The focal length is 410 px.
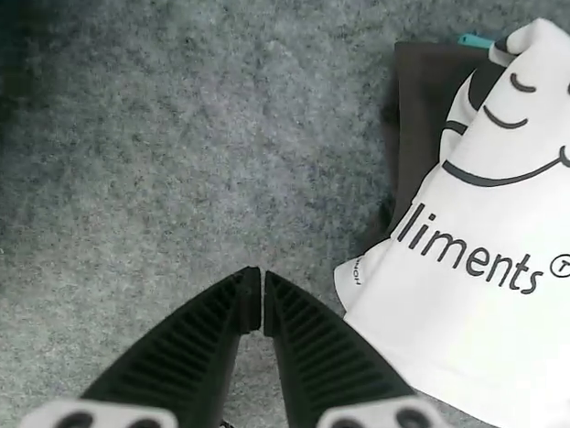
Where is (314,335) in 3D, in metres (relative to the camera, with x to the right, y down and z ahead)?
(0.007, 0.030, 0.101)

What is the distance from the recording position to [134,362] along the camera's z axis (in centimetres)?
8.9

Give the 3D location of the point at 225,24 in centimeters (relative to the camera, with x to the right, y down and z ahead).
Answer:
(-2.9, -9.4, 20.5)

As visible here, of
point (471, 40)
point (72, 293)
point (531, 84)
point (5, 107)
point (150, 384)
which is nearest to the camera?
point (150, 384)

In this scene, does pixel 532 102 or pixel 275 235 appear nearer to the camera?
pixel 532 102

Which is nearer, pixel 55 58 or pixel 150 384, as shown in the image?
pixel 150 384

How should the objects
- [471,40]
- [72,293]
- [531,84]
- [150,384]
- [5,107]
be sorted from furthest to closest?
[72,293]
[5,107]
[471,40]
[531,84]
[150,384]

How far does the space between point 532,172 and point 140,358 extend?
16.4cm

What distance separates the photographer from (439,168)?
0.172m

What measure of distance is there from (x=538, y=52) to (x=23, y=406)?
13.81 inches

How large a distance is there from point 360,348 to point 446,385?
131mm

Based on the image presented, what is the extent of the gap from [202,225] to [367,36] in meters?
0.134

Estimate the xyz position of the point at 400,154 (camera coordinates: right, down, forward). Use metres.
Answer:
(0.054, -0.028, 0.192)

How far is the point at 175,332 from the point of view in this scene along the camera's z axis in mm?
100

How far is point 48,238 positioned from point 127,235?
45mm

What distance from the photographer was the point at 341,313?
257 millimetres

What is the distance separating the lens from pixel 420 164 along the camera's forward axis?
0.189 m

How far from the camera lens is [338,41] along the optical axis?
207 millimetres

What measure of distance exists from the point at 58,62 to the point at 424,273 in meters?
0.204

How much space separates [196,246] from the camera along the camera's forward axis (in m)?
0.241

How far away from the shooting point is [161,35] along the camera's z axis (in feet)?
0.675

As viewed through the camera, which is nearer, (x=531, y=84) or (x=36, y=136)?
(x=531, y=84)

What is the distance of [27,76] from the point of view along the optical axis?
0.692ft
